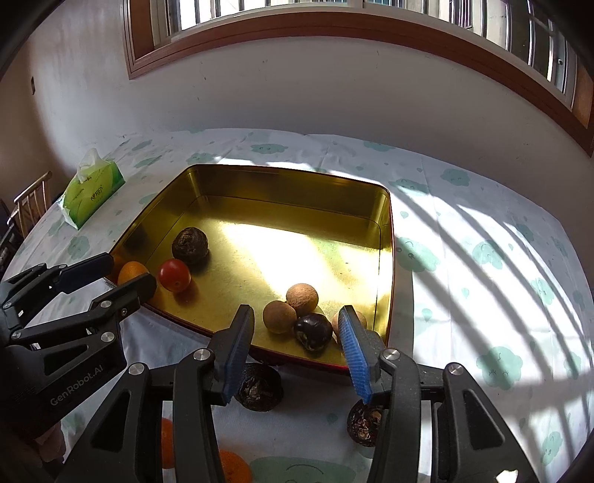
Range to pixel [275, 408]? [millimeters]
131 mm
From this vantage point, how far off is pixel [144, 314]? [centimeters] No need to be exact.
17 cm
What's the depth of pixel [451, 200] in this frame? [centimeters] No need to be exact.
28 cm
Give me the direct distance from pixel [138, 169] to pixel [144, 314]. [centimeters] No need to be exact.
35 cm
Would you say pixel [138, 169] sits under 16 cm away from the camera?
no
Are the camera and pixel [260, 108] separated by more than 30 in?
no
